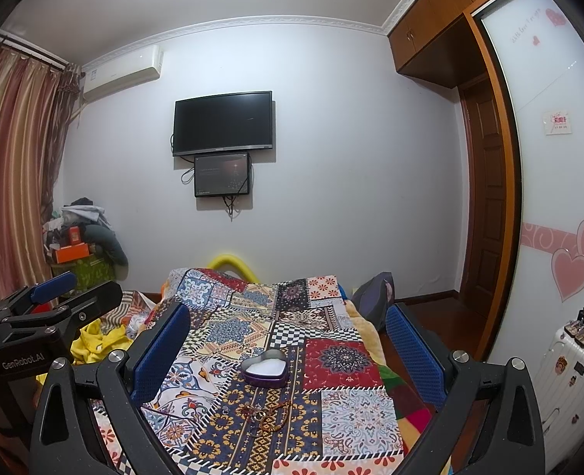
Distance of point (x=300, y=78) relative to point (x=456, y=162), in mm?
around 1518 millimeters
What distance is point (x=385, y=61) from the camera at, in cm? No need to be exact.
around 151 centimeters
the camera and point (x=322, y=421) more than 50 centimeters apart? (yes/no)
no
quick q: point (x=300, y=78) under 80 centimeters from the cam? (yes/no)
no
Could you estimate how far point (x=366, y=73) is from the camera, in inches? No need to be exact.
around 60 inches
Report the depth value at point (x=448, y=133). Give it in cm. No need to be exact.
around 164 centimeters
